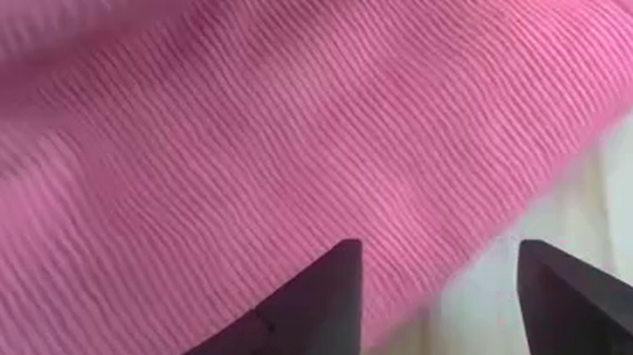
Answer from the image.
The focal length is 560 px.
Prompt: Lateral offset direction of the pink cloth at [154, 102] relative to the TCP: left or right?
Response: Left.

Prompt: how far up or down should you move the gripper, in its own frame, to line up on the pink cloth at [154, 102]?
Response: 0.024 m up.

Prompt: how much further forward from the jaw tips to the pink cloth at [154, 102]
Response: 0.027 m.

